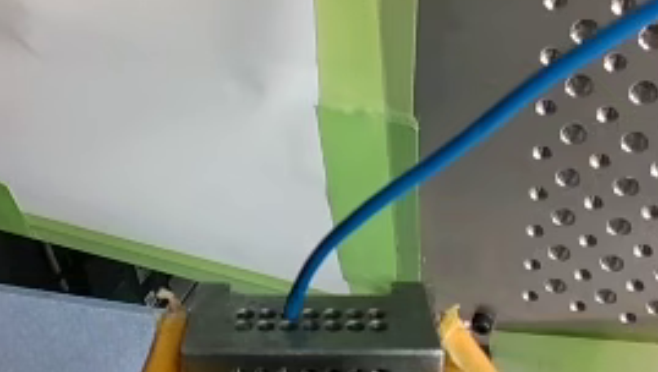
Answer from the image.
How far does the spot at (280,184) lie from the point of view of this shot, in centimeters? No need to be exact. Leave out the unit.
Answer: 36
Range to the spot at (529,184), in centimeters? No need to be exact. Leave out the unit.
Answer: 29
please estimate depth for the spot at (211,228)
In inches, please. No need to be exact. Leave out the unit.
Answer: 16
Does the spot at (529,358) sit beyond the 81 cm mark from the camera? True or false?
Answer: False
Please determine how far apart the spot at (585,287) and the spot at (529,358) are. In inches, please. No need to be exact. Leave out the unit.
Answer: 2
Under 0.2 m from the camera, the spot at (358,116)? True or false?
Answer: False
